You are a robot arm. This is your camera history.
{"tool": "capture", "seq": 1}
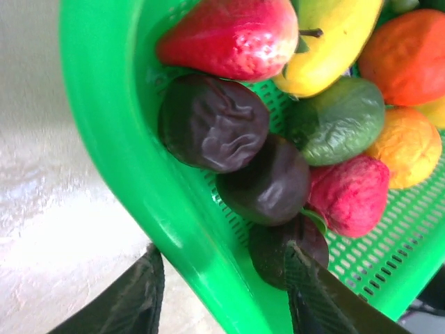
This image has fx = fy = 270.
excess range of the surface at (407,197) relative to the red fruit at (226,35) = 11 centimeters
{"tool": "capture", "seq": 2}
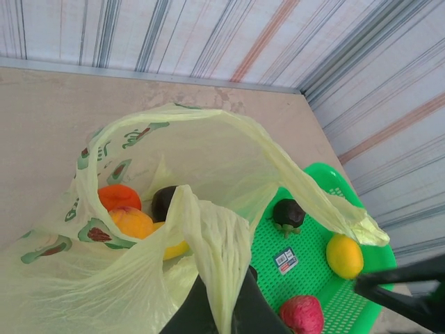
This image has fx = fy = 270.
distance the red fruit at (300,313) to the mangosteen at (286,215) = 17 centimeters
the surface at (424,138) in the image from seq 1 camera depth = 21 centimeters
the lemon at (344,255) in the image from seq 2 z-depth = 53 centimeters
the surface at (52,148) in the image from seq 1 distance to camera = 15 centimeters
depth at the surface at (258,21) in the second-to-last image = 12 centimeters
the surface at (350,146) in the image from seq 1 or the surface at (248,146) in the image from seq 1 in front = The surface at (248,146) in the image from seq 1
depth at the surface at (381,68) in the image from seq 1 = 21 centimeters
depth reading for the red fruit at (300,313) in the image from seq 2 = 41 centimeters
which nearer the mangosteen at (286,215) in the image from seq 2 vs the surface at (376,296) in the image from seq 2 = The surface at (376,296) in the image from seq 2
